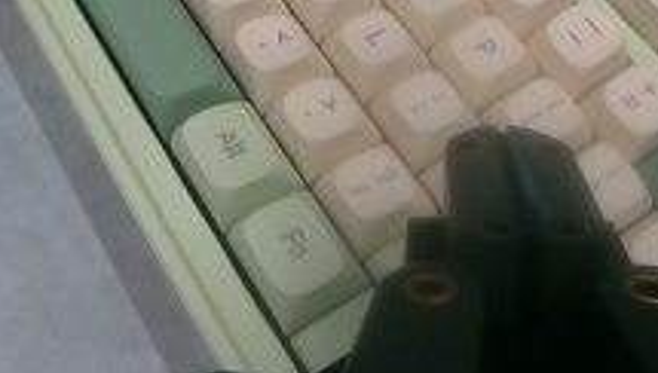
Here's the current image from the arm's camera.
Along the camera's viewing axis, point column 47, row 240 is 15.3 cm out.
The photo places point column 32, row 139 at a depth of 16.4 cm.
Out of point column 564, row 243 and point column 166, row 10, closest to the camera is point column 564, row 243.
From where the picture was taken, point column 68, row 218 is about 15.5 cm away.
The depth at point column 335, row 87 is 13.5 cm.
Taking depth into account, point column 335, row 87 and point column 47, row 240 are 7.0 cm apart.
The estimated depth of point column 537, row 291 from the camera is 7.5 cm.
